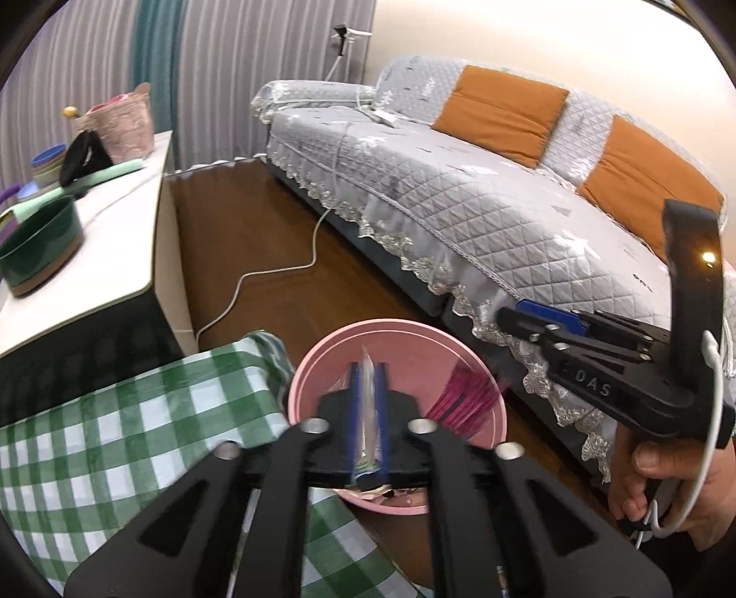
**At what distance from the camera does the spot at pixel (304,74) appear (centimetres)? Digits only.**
153.0

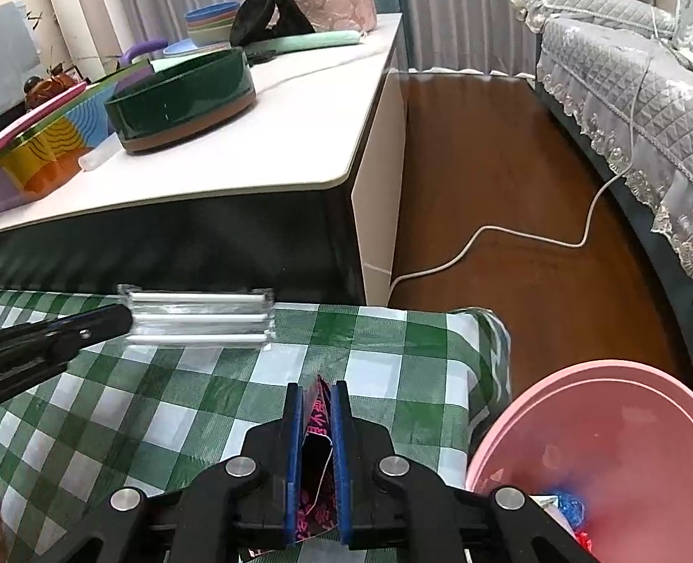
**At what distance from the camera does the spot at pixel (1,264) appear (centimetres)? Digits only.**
31.7

